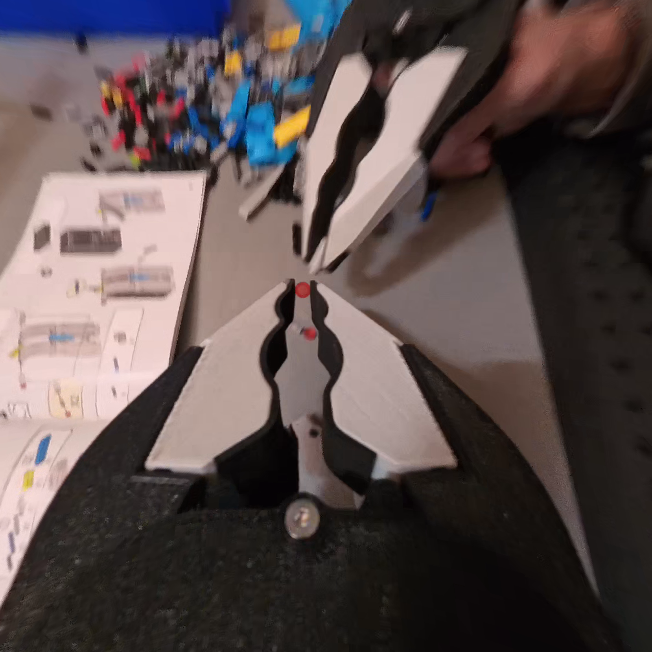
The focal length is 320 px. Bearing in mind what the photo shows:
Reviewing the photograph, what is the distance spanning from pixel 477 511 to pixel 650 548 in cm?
17.8

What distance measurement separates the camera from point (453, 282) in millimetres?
225

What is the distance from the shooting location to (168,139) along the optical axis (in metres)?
0.25

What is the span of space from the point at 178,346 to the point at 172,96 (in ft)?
0.76

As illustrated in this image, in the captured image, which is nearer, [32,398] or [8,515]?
[8,515]

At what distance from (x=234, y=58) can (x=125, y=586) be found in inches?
13.76

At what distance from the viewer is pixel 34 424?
17.5 centimetres

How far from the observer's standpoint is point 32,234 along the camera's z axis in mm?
216

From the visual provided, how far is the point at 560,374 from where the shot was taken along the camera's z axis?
7.87 inches

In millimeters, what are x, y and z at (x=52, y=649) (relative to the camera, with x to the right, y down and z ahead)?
(-34, 40, 39)

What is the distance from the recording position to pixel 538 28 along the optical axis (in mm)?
157

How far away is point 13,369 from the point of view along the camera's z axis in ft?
0.57

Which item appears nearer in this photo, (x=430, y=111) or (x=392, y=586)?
(x=392, y=586)

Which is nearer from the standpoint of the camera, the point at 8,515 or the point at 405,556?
the point at 405,556

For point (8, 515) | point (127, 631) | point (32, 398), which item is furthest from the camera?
point (32, 398)

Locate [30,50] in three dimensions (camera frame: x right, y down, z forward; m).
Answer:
(-0.290, -0.270, 0.280)

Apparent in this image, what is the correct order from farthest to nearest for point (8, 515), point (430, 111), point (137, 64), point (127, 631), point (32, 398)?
point (137, 64) → point (32, 398) → point (8, 515) → point (430, 111) → point (127, 631)

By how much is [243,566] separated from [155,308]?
0.18 meters

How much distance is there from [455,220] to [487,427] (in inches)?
8.04

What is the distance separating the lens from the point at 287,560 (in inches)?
1.89

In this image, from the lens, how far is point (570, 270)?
211 mm

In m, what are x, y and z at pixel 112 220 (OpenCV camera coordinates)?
(-0.159, -0.079, 0.222)

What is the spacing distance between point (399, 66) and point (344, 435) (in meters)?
0.18
